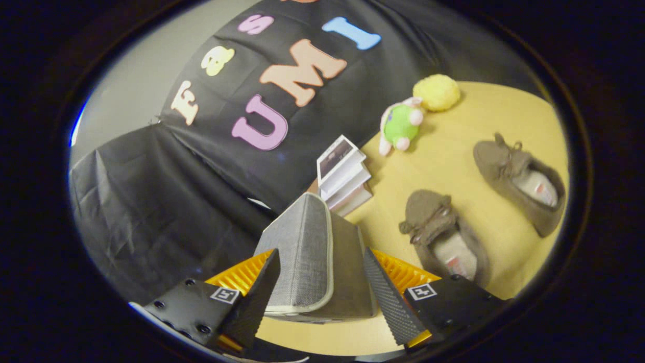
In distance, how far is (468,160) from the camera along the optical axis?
0.900 feet

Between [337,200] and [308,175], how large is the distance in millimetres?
579

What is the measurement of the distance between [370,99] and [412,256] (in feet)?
2.664

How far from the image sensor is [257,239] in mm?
882

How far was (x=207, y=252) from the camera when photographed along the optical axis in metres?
0.609

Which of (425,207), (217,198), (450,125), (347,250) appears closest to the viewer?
(425,207)

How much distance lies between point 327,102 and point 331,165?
46.1 cm

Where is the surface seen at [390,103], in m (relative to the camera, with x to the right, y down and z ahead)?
(0.347, -0.464, 0.749)

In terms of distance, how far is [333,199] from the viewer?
508 millimetres

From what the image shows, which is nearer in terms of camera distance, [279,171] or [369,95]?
[369,95]

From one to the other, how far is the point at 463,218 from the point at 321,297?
0.888ft

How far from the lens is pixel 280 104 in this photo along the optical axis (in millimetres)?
813

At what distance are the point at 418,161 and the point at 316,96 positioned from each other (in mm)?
640

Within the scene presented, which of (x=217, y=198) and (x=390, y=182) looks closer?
(x=390, y=182)

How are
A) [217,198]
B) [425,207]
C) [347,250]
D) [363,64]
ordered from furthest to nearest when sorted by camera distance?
1. [217,198]
2. [363,64]
3. [347,250]
4. [425,207]

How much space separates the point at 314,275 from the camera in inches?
7.15

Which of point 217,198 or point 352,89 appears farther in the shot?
point 217,198

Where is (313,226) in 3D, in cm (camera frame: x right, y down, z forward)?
(-1.5, 8.5, 27.1)

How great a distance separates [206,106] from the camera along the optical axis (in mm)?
811

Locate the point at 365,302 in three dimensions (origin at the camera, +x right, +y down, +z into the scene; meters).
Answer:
(0.071, 0.226, 0.205)

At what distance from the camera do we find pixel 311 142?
3.073 ft

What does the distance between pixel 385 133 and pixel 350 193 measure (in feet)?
0.787

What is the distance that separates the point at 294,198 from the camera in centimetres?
117.4
